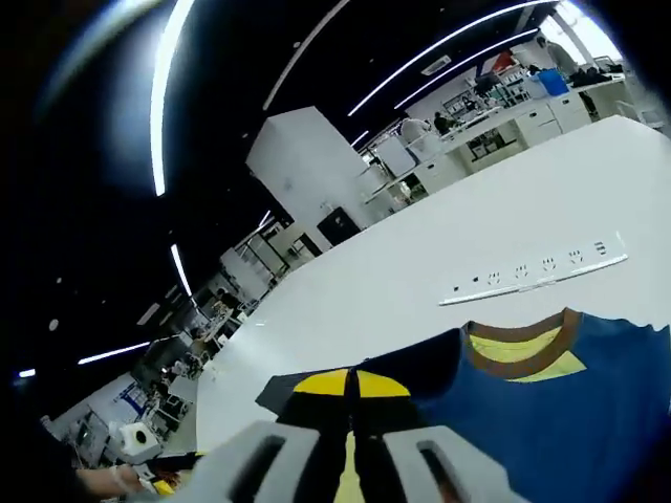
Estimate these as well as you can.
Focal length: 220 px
Q: Give an estimate of the distance between the brown-trimmed collar at <524, 346> and the white strip at <535, 281>. (in metres)
A: Around 0.10m, point to point.
Q: The brown-trimmed collar at <524, 346>: more than 0.4m from the lens or not? Return a boolean.
A: False
Q: point <479, 160> further from lens than the white strip at <535, 281>
Return a boolean.
A: True
Q: What depth does the camera see point <488, 152> at, in metres?
A: It's roughly 3.22m from the lens.
